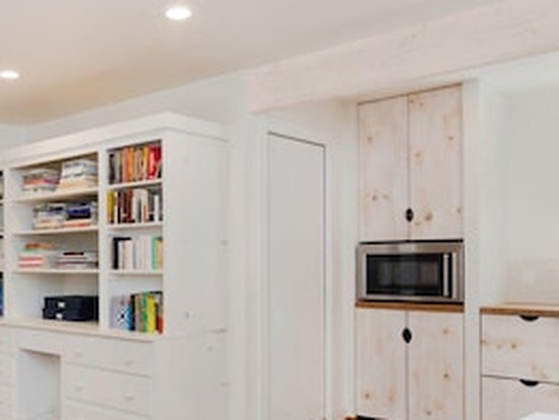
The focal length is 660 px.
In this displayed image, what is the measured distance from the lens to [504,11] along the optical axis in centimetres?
348

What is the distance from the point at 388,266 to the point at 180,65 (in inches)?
84.2

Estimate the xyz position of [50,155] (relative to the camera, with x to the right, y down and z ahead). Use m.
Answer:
(-1.60, -0.38, 4.43)

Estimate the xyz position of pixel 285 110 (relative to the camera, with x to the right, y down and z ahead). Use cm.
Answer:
(1, -64, 449)

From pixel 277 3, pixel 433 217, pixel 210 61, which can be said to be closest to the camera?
pixel 277 3

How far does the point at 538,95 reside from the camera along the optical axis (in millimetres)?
5224

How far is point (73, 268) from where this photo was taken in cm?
439

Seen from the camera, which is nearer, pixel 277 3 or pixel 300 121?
pixel 277 3

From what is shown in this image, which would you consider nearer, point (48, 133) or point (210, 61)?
point (210, 61)

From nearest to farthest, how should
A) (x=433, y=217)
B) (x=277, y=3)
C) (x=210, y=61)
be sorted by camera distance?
1. (x=277, y=3)
2. (x=210, y=61)
3. (x=433, y=217)

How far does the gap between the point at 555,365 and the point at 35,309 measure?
3.58 m

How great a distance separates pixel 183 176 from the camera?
13.0 feet

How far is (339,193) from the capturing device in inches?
204

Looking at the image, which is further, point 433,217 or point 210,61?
point 433,217

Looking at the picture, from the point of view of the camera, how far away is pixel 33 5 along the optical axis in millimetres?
3024

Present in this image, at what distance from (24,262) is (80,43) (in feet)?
6.09

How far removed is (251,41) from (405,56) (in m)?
0.81

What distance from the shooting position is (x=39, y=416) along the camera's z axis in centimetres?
449

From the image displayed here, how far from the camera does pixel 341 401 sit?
5.07 m

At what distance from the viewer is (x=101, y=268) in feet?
13.5

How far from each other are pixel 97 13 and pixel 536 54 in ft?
6.78

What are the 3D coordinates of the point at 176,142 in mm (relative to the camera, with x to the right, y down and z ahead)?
(-626, -395, 3929)

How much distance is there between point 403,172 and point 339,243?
2.22ft
